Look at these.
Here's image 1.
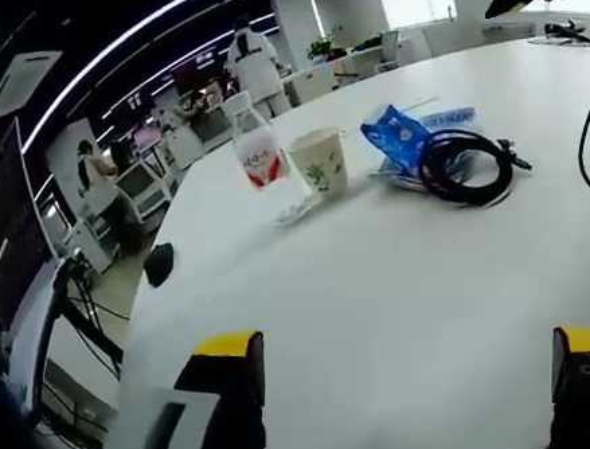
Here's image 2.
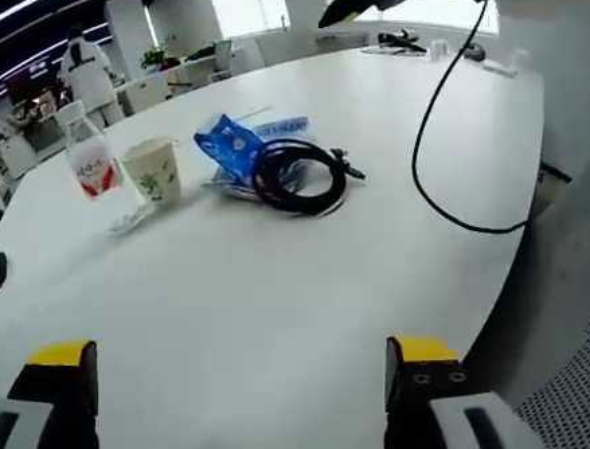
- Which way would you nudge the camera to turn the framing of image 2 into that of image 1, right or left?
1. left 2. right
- 1. left
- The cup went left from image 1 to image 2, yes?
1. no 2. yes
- 2. yes
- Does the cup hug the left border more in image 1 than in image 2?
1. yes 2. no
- 2. no
